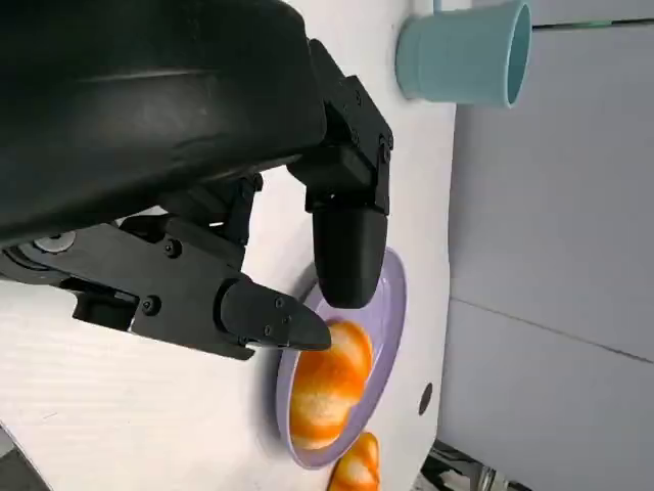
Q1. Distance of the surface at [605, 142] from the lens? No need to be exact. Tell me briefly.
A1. Estimated at 404 mm.

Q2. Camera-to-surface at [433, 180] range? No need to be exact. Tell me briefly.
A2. 456 mm from the camera.

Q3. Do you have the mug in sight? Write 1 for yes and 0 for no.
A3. 1

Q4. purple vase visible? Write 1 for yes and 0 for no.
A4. 0

